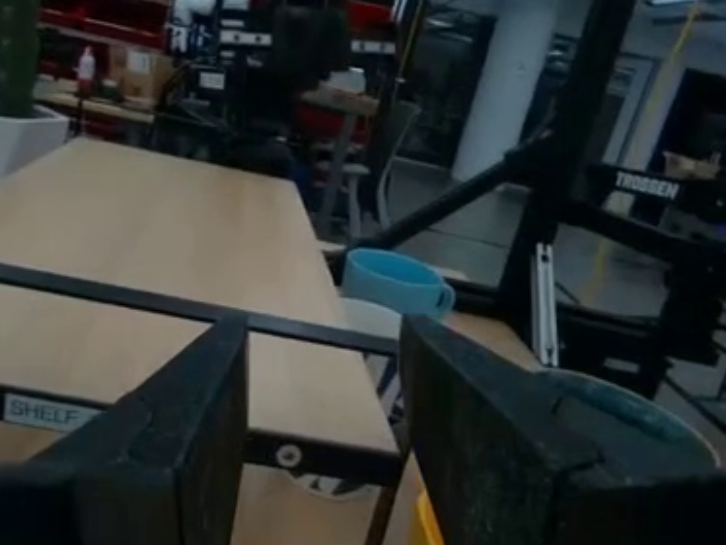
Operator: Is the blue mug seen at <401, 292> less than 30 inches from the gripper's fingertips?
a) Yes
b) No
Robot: a
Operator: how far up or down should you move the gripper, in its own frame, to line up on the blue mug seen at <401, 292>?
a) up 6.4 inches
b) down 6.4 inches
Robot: b
